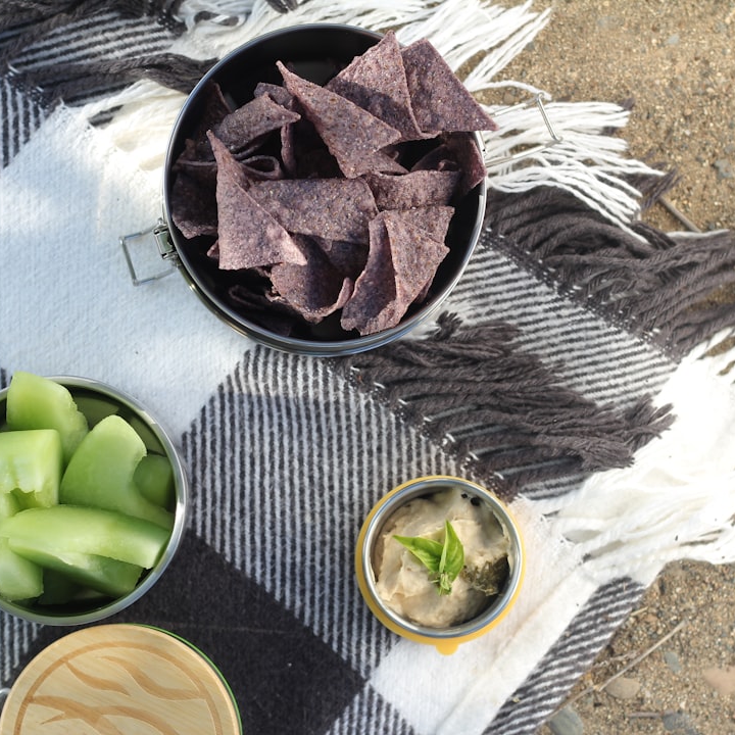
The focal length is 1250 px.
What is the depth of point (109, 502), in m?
0.54
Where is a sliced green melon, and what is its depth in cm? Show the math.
Location: (87, 533)
Edges: (3, 527), (168, 540)
Apparent size = √((168 − 3)² + (540 − 527)²) = 166 px
Actual size ≈ 6.9 cm
Depth = focal length × actual size ÷ apparent size = 1250 × 6.9 ÷ 166 = 52.0 cm
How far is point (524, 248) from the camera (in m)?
0.64
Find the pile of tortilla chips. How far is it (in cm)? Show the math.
Location: (333, 188)
Edges: (217, 260), (474, 99)
Apparent size = √((474 − 217)² + (260 − 99)²) = 303 px
Actual size ≈ 13.3 cm
Depth = focal length × actual size ÷ apparent size = 1250 × 13.3 ÷ 303 = 54.9 cm
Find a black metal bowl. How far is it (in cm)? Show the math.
Location: (240, 87)
Edges: (253, 41), (358, 351)
Apparent size = √((358 − 253)² + (351 − 41)²) = 327 px
Actual size ≈ 15.1 cm
Depth = focal length × actual size ÷ apparent size = 1250 × 15.1 ÷ 327 = 57.7 cm
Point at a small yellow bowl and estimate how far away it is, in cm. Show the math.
Location: (407, 625)
Edges: (396, 488), (474, 638)
Apparent size = √((474 − 396)² + (638 − 488)²) = 169 px
Actual size ≈ 8.1 cm
Depth = focal length × actual size ÷ apparent size = 1250 × 8.1 ÷ 169 = 59.9 cm
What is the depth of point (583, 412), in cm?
63.7
